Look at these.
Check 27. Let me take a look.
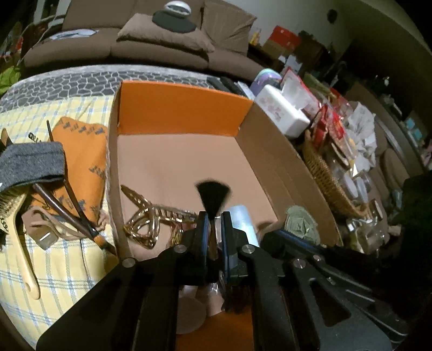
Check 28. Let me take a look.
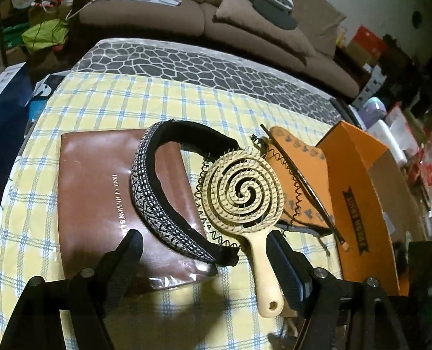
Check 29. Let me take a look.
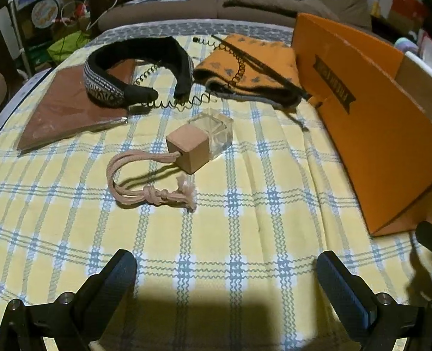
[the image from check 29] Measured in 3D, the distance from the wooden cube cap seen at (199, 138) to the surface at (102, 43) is 45.1 centimetres.
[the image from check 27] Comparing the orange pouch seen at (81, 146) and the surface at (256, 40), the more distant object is the surface at (256, 40).
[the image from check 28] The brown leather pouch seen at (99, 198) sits 16.2 centimetres from the camera.
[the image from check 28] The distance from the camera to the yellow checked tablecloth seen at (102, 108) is 23.0 centimetres.
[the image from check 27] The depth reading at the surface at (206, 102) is 25.2 centimetres.
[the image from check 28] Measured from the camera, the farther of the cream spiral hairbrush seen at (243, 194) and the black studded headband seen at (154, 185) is the cream spiral hairbrush.
